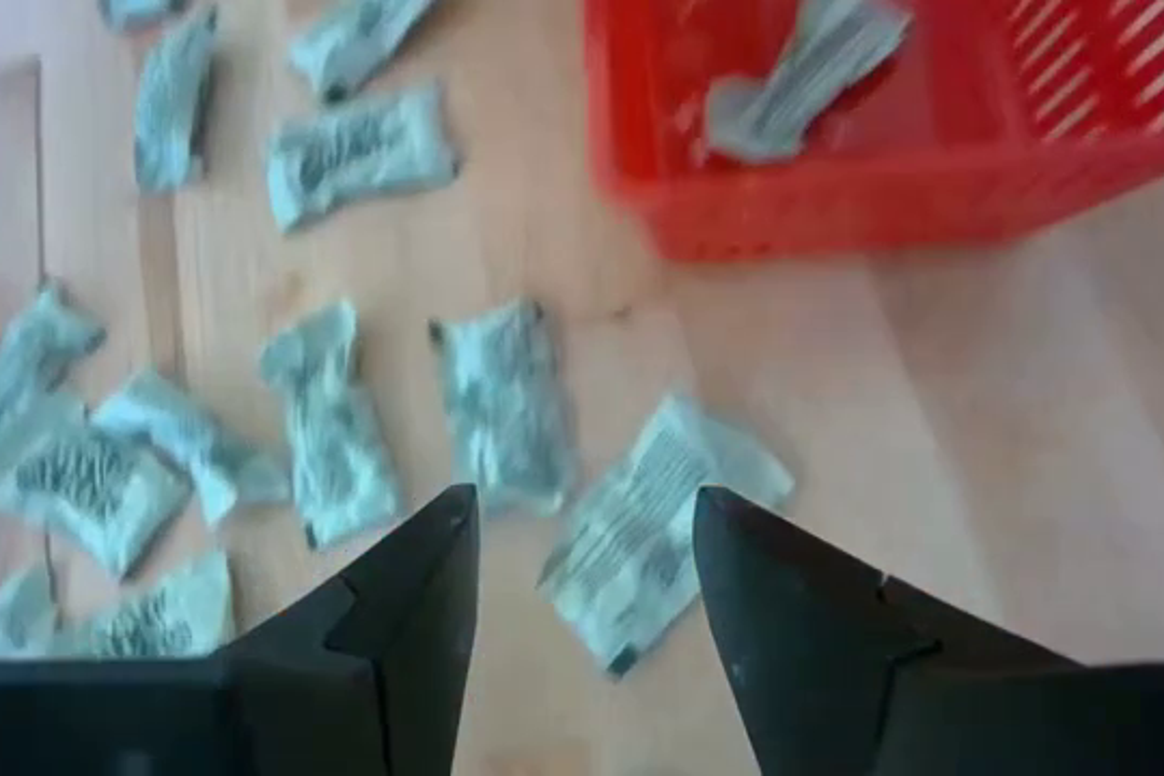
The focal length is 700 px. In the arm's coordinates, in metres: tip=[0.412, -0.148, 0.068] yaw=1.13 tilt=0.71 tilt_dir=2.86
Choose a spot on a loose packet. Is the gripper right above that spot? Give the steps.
Loose packet: pixel (645, 531)
Where the gripper would land: (603, 558)
Gap right in the image ≈ 0.010 m
Gap up in the image ≈ 0.006 m
Image right, in the arm's axes = (cos(yaw), sin(yaw)) = (cos(1.13), sin(1.13)) = (0.427, 0.904)
Image up, in the arm's axes = (-sin(yaw), cos(yaw)) = (-0.904, 0.427)
Move = gap right × image right + gap up × image up = 0.010 × (0.427, 0.904) + 0.006 × (-0.904, 0.427) = (-0.001, 0.012) m
Goal = tip + move = (0.412, -0.148) + (-0.001, 0.012) = (0.411, -0.136) m
Length of the move = √((-0.001)² + 0.012²) = 0.012 m
Lined up (within 0.02 m)? 0.012 < 0.02, so yes
